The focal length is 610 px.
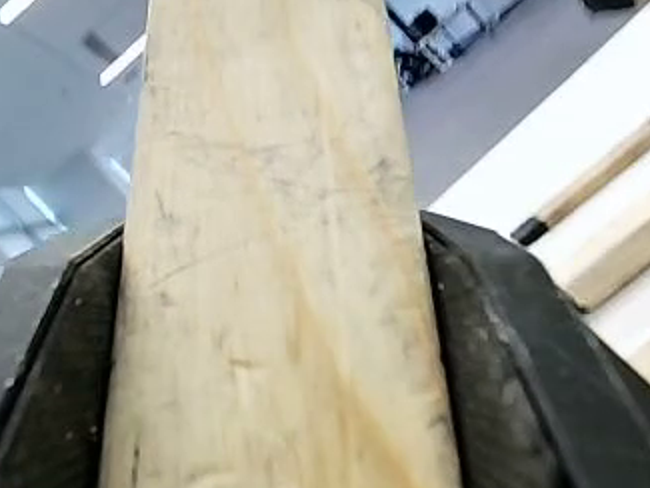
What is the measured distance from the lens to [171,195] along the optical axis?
7.9cm

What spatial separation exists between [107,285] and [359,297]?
2.9 cm

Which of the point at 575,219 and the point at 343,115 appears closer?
the point at 343,115

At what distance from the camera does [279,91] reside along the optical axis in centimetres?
8.2

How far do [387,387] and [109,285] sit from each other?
0.033m

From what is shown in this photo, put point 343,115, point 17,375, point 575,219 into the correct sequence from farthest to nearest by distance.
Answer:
point 575,219, point 343,115, point 17,375

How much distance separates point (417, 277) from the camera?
0.070 m

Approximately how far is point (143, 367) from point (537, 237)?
42.0 centimetres

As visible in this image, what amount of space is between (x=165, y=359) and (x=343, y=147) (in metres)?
0.034

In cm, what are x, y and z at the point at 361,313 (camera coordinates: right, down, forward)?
(0.4, 0.8, 7.3)

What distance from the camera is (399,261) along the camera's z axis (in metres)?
0.072

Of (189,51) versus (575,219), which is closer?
(189,51)

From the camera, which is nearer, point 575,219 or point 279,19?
point 279,19

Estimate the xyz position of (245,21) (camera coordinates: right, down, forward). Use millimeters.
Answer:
(-12, -34, 90)

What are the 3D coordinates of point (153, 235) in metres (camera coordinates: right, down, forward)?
(-0.021, -0.001, 0.073)

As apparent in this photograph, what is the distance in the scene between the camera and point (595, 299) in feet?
1.089

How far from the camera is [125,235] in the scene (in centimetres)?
7.6

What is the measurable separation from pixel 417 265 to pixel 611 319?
292 mm

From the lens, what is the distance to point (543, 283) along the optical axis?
72 millimetres

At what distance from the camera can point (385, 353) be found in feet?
0.233

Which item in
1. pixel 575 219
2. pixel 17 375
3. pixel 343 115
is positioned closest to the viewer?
pixel 17 375

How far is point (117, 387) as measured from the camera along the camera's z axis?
0.069 m

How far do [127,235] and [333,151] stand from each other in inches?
1.11
